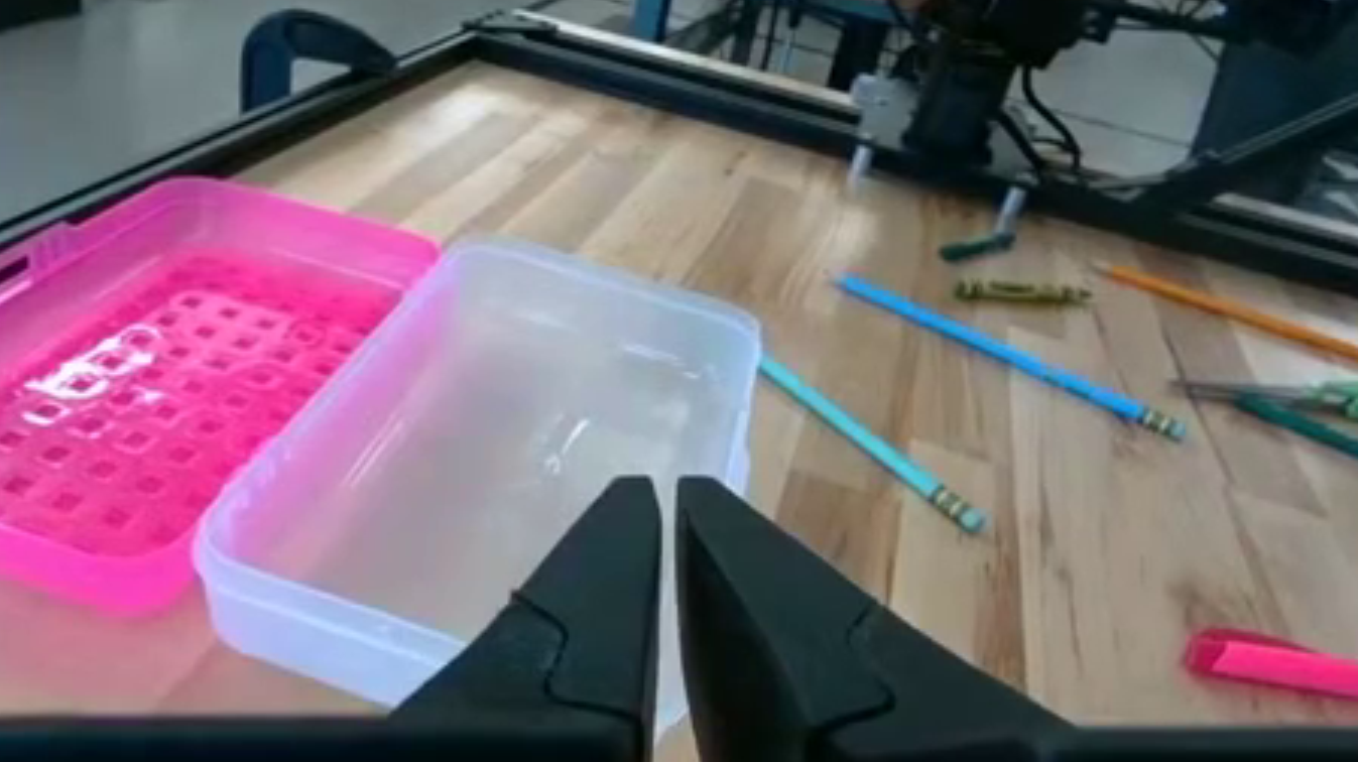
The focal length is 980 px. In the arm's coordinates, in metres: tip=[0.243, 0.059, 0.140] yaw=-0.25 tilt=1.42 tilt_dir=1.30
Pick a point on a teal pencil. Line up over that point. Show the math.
Teal pencil: pixel (905, 470)
Going straight down, the gripper lands: below the image
Error right in the image ≈ 0.139 m
Error up in the image ≈ 0.235 m
Image right, in the arm's axes = (cos(yaw), sin(yaw)) = (cos(-0.25), sin(-0.25)) = (0.969, -0.247)
Image up, in the arm's axes = (-sin(yaw), cos(yaw)) = (0.247, 0.969)
Move = error right × image right + error up × image up = 0.139 × (0.969, -0.247) + 0.235 × (0.247, 0.969) = (0.193, 0.193) m
Goal = tip + move = (0.243, 0.059) + (0.193, 0.193) = (0.436, 0.252) m
Distance to move = √(0.193² + 0.193²) = 0.273 m
Already lined up (within 0.02 m)? 0.273 ≥ 0.02, so no
